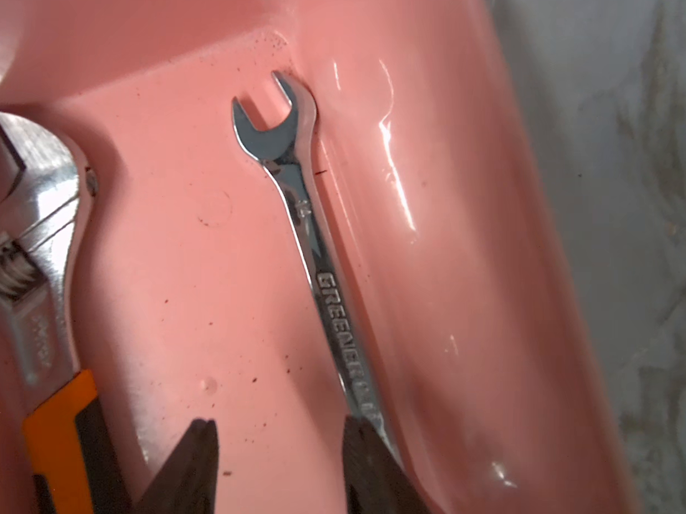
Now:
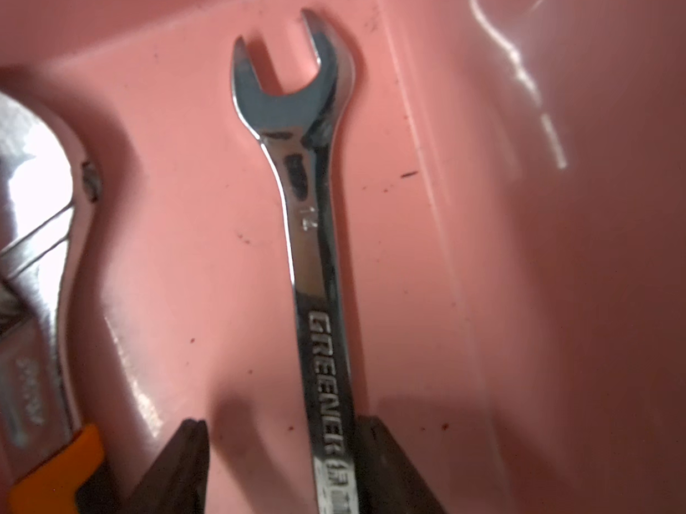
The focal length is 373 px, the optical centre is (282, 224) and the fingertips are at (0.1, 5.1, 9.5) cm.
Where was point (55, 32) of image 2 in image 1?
[68, 79]
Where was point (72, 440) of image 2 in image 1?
[72, 379]
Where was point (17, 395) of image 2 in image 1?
[31, 344]
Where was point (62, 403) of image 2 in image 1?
[65, 351]
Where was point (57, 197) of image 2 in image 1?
[67, 191]
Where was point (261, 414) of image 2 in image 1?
[219, 357]
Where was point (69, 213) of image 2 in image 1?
[75, 203]
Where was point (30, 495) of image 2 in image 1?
[40, 423]
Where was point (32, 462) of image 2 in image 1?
[41, 396]
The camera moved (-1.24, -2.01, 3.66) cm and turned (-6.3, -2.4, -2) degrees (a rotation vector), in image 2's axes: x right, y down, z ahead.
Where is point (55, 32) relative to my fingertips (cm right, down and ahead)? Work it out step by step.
Same point in image 1: (68, 79)
Lens distortion: small
Corrected for the turn = (68, 79) rotated by (6.3, 2.4, 2) degrees = (84, 26)
Shift in x = 84 − 55 = 29 px
Pixels from centre = 84 − 282 = -198 px
Depth = (focal length × move right − pixels from centre × move ahead) / shift = (373 × (-1.24) − (-198) × 3.66) / 29 = (-462.52 − (-724.68)) / 29 = 262.16 / 29 = 9.0 cm
Right of the camera ≈ -5.5 cm
Down from the camera ≈ -4.3 cm
Offset = (right, down, depth) − fingertips = (-5.5, -4.3, 9.0) − (0.1, 5.1, 9.5) = (-5.6, -9.4, -0.5) cm
If I closed now, would that point be between the fingertips? no
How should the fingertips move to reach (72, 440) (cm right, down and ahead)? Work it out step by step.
Same point in image 1: (72, 379)
Lens distortion: small
Corrected for the turn = (72, 379) rotated by (6.3, 2.4, 2) degrees = (95, 323)
Shift in y = 323 − 440 = -117 px
Pixels from centre = 323 − 224 = 99 px
Depth = (focal length × move down − pixels from centre × move ahead) / shift = (373 × (-2.01) − 99 × 3.66) / (-117) = (-749.73 − 362.34) / (-117) = -1112.07 / (-117) = 9.5 cm
Right of the camera ≈ -5.3 cm
Down from the camera ≈ 5.1 cm
Offset = (right, down, depth) − fingertips = (-5.3, 5.1, 9.5) − (0.1, 5.1, 9.5) = (-5.4, 0.0, 0.0) cm
If I closed now, would that point be between the fingertips? no
